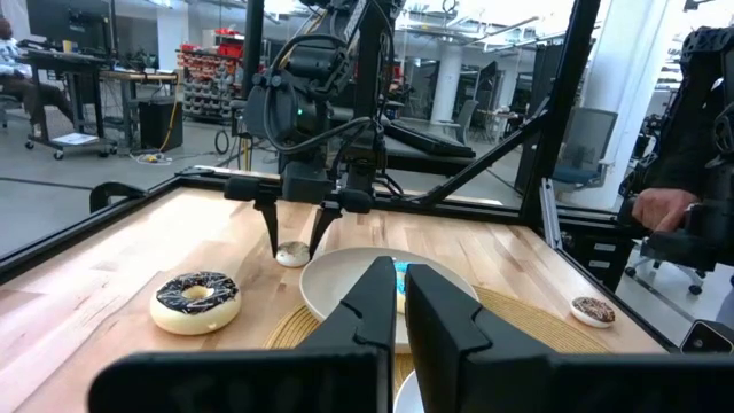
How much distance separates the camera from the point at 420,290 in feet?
0.271

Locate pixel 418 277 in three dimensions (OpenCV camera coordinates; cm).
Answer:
(1.2, 1.6, 9.0)

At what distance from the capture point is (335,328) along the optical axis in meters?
0.065

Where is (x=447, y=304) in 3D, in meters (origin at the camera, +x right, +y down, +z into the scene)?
(0.016, 0.019, 0.075)

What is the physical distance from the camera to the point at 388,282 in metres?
0.086

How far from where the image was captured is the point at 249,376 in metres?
0.035

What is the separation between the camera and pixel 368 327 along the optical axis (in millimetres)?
64

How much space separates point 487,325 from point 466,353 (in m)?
0.011

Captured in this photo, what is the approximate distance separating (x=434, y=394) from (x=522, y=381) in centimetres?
3.7

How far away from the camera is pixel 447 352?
66 millimetres

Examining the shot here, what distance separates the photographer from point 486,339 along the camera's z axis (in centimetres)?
6.1

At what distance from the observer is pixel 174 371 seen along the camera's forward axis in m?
0.034
